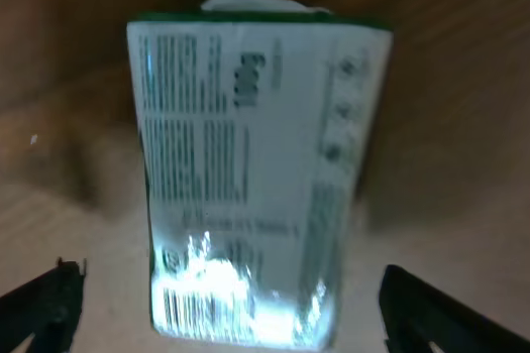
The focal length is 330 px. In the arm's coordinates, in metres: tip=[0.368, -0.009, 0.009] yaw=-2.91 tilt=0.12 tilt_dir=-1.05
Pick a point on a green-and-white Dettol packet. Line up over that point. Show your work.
Green-and-white Dettol packet: at (257, 81)
Where the gripper would land: (228, 291)
Error right in the picture ~ 0.006 m
Error up in the picture ~ 0.059 m
Picture right, in the arm's axes = (cos(yaw), sin(yaw)) = (cos(-2.91), sin(-2.91)) = (-0.973, -0.230)
Picture up, in the arm's axes = (-sin(yaw), cos(yaw)) = (0.230, -0.973)
Move = error right * picture right + error up * picture up = 0.006 * (-0.973, -0.230) + 0.059 * (0.230, -0.973) = (0.008, -0.059) m
Goal = tip + move = (0.368, -0.009) + (0.008, -0.059) = (0.376, -0.068) m
Distance to move = sqrt(0.008**2 + (-0.059)**2) = 0.060 m
Already lined up (within 0.02 m)? 0.060 >= 0.02, so no
